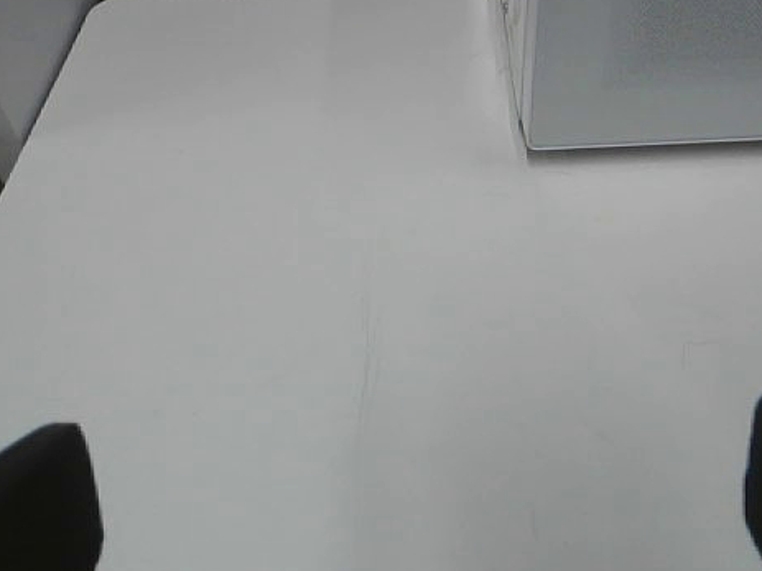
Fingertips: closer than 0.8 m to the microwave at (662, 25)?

yes

